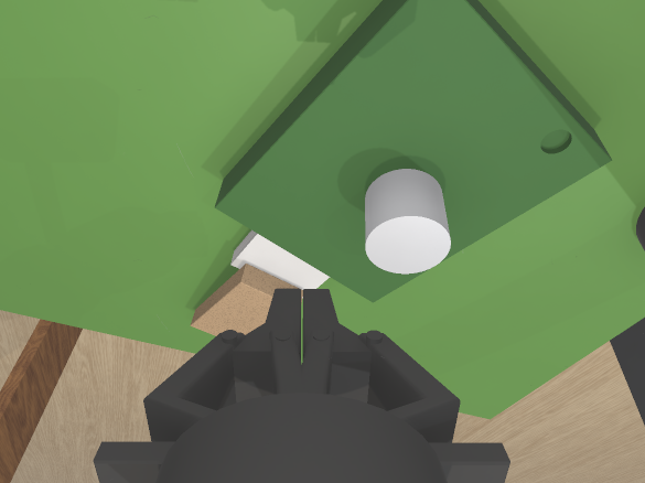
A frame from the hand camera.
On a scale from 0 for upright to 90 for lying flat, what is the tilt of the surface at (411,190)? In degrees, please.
0 deg.
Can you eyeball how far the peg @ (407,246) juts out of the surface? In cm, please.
3.9 centimeters.
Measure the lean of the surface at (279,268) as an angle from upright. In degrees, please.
90 deg.
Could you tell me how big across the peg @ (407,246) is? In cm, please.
4.6 centimeters.
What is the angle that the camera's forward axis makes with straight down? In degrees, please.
46 deg.
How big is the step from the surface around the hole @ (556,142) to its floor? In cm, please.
0.4 centimeters.
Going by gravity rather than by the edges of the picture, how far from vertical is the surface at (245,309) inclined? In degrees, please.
81 deg.
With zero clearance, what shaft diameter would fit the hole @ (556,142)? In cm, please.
1.5 centimeters.
